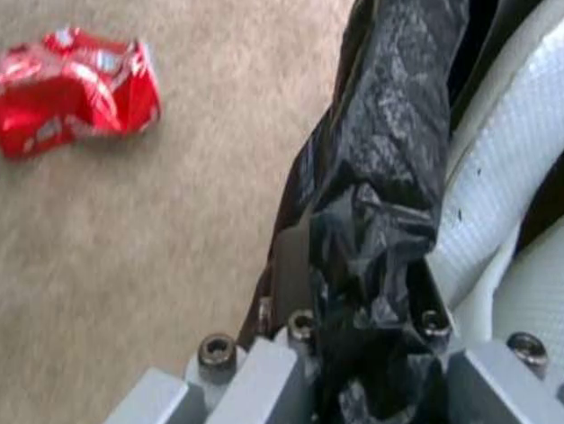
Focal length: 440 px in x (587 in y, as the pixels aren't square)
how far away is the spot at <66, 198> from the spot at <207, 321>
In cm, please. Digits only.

13.5

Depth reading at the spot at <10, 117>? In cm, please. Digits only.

32.0

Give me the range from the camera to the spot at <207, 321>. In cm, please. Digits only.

35.0

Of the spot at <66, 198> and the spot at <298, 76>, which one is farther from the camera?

spot at <298, 76>

